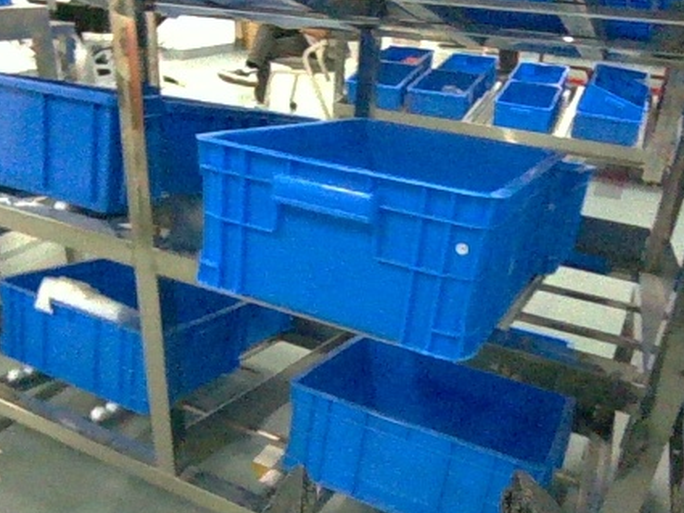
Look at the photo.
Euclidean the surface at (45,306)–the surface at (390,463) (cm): 73
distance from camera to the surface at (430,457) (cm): 94
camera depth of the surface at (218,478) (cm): 104
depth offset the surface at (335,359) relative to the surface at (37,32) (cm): -57
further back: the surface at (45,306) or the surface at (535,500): surface at (45,306)
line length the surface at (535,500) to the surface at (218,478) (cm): 104
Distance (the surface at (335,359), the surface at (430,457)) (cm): 30
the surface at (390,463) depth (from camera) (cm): 98
